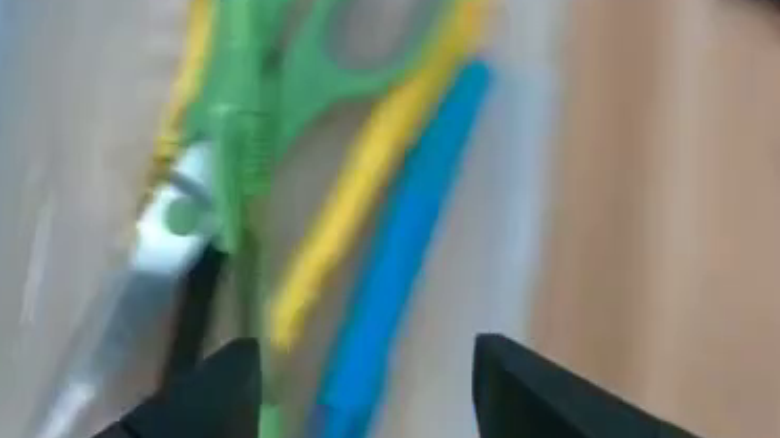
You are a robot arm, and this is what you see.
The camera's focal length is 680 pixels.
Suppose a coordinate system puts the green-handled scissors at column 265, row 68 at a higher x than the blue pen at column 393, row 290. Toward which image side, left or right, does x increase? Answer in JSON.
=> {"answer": "left"}
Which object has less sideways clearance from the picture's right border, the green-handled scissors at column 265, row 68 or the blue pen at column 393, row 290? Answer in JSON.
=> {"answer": "the blue pen"}
